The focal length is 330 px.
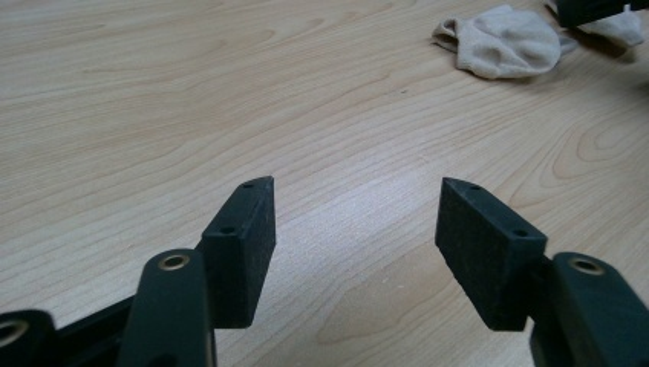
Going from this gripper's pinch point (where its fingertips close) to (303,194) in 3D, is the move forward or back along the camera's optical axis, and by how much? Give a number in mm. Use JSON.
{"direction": "forward", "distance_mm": 65}

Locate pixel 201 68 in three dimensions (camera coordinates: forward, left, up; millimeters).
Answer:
(238, 89, 83)

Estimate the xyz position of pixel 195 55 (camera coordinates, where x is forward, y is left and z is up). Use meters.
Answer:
(0.246, 0.097, 0.096)

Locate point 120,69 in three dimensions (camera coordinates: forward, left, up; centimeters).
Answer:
(22.9, 14.2, 7.9)

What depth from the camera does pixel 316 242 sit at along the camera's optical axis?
162 millimetres

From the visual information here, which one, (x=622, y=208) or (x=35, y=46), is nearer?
(x=622, y=208)

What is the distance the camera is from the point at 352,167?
0.637ft

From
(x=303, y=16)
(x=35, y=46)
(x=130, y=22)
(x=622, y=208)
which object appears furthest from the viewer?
(x=303, y=16)

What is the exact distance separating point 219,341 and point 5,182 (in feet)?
0.46

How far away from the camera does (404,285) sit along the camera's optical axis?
0.15 meters

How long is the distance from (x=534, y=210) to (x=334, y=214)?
0.377ft

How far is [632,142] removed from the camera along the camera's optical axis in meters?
0.23

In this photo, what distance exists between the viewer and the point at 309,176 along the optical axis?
18.7cm

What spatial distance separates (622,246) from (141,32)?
34.9 cm

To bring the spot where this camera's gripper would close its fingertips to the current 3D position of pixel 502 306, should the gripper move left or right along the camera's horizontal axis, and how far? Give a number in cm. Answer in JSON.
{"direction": "right", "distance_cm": 3.0}

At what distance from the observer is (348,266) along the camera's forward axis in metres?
0.16

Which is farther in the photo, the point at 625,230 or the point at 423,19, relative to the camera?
the point at 423,19

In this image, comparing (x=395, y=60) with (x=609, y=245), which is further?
(x=395, y=60)

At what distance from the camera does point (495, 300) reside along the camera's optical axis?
74mm

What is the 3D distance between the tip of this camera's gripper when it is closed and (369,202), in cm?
6.8

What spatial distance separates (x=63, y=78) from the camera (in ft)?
0.71

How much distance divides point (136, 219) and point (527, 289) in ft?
0.53

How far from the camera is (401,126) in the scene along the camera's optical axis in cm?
22.0

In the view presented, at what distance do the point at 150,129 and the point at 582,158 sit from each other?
0.28 m

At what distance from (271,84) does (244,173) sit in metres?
0.08

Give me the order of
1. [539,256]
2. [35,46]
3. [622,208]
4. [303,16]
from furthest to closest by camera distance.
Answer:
[303,16] > [35,46] > [622,208] > [539,256]

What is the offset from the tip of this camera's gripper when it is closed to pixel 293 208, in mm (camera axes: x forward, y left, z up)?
(59, 26, -5)
